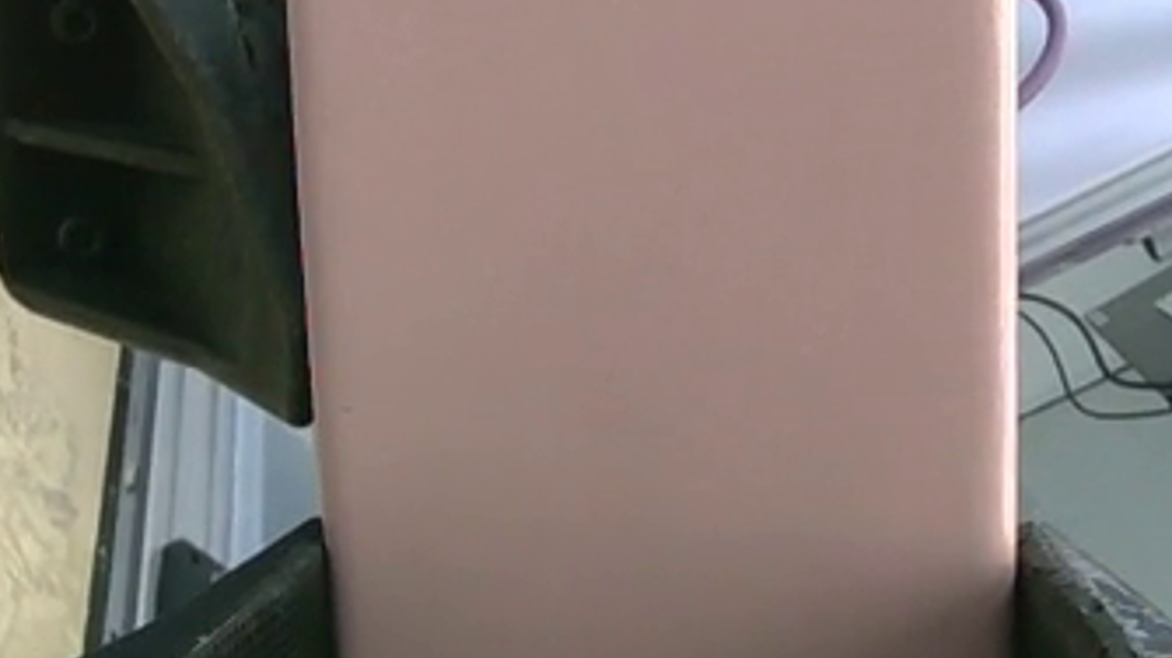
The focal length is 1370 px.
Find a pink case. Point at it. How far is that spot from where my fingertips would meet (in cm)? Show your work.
Where the fingertips would meet: at (687, 553), depth ≈ 14.8 cm
Pink case: at (655, 92), depth ≈ 11.6 cm
Forward = object depth - fingertip depth = 11.6 - 14.8 = -3.2 cm
Right of the fingertips ≈ -0.1 cm
Down from the fingertips ≈ -4.4 cm
Total distance = √(forward² + right² + down²) = √((-3.2)² + (-0.1)² + (-4.4)²) = 5.4 cm
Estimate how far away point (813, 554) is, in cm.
12.0
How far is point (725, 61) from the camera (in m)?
0.115
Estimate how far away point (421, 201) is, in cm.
11.6
